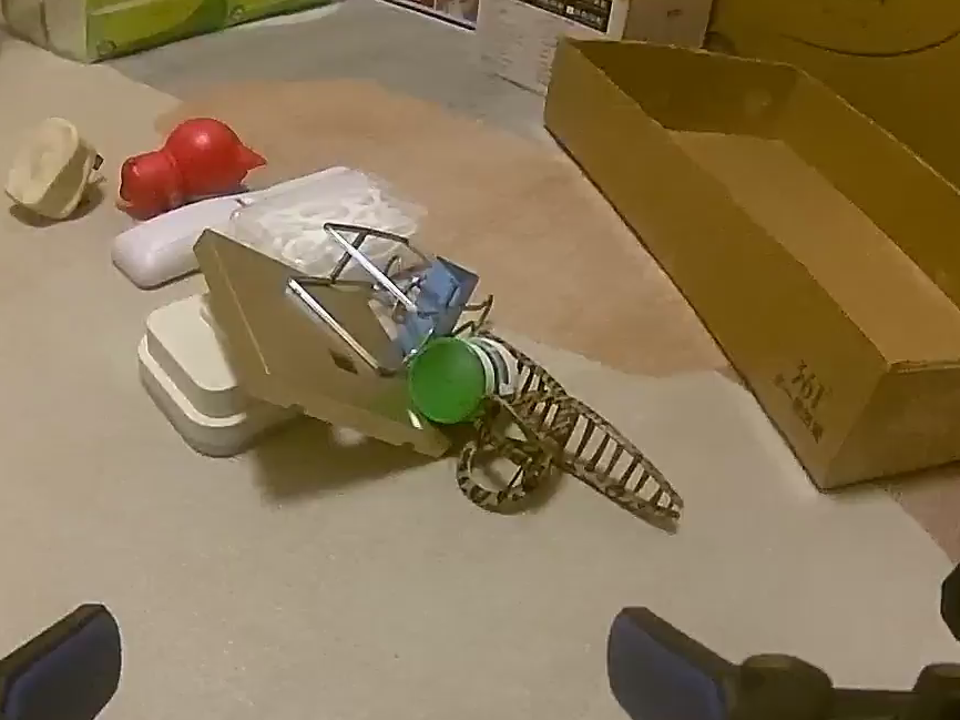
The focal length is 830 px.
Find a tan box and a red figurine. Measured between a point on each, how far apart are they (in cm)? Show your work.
Tan box: at (884, 320), depth ≈ 39.1 cm
Red figurine: at (206, 159), depth ≈ 39.2 cm
Gap across the image ≈ 37.3 cm
Depth gap = 39.2 - 39.1 = 0.1 cm
Straight-line distance = √(gap across the image² + depth gap²) = √(37.3² + 0.1²) = 37.3 cm
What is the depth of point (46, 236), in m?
0.387
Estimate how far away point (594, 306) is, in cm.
37.5
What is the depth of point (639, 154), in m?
0.405
